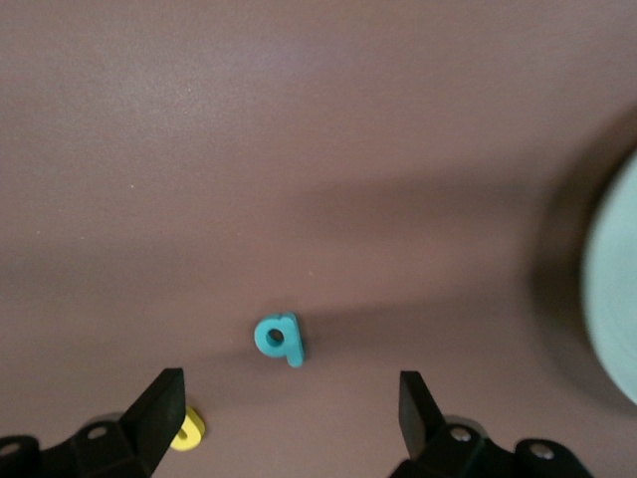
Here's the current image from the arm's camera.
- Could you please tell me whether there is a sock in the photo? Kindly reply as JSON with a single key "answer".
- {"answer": "no"}
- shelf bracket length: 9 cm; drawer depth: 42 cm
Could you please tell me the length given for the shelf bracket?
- 9 cm
- In three-dimensional space, how far apart are the green plate seen at (612, 289) and pixel (187, 49)? Answer in a sentence.
- The straight-line distance between the green plate seen at (612, 289) and pixel (187, 49) is 25.4 cm.
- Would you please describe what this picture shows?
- Two black gripper fingers reach in from the bottom edge over a plain brownish-pink surface holding a small teal letter-shaped piece, a partly hidden yellow piece and a pale green rounded object at the right edge.
- Depth of pixel (232, 247) from the viewer? Answer in a sentence.
- Pixel (232, 247) appears at a camera distance of 21.5 cm.
- how far away is pixel (378, 146) from the camera in this shot
Answer in a sentence.
- The camera depth at pixel (378, 146) is 19.8 cm.
- what depth is the green plate seen at (612, 289) at
Answer in a sentence.
- From where the picture was taken, the green plate seen at (612, 289) is about 20.4 cm away.
